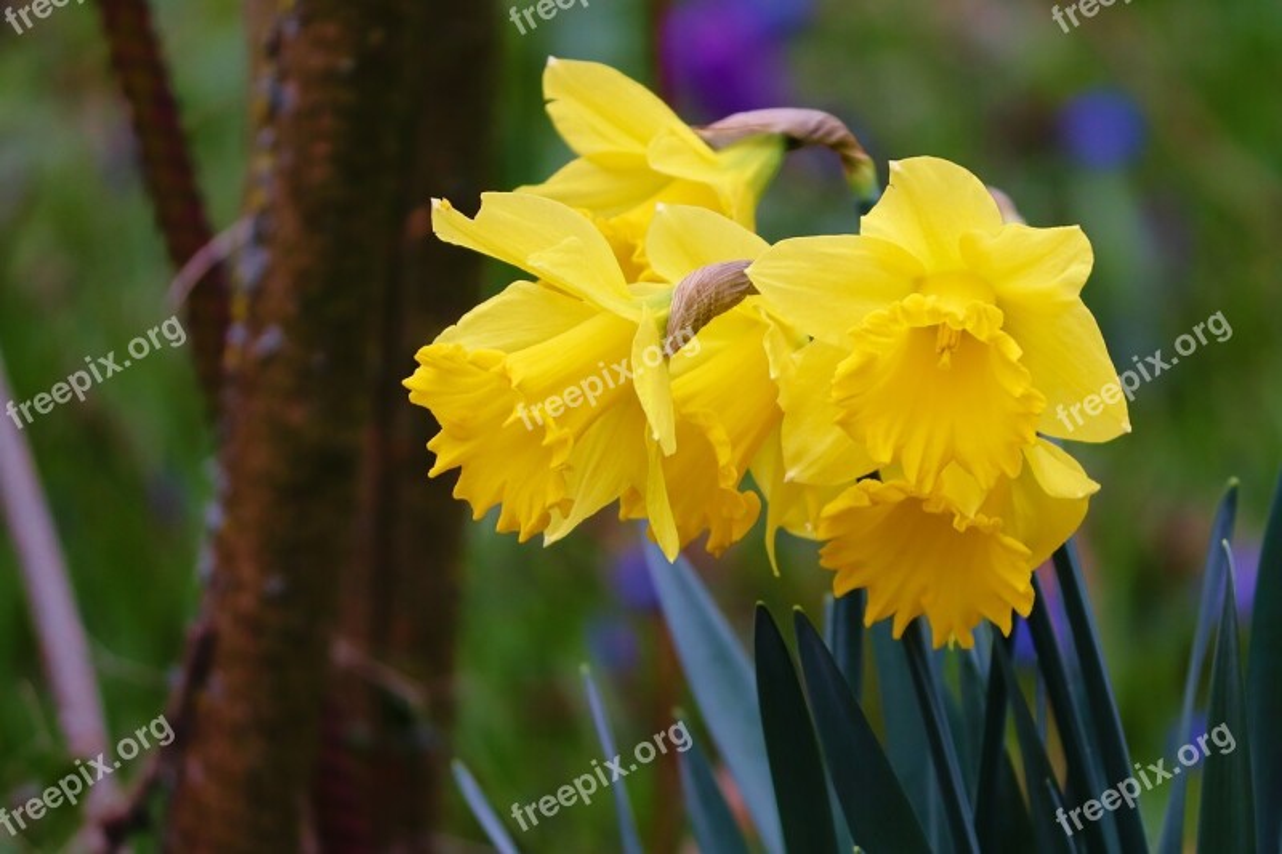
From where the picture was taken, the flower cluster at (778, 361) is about 53.0 cm away.
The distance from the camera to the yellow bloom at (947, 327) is 53.1 cm.
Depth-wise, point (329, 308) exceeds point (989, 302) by 21.1 cm.
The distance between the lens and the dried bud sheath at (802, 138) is 59.2 cm.
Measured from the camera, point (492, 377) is 54.5 cm away.
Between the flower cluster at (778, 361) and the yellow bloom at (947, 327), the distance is 3.8 cm.
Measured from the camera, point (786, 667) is 57.6 cm away.
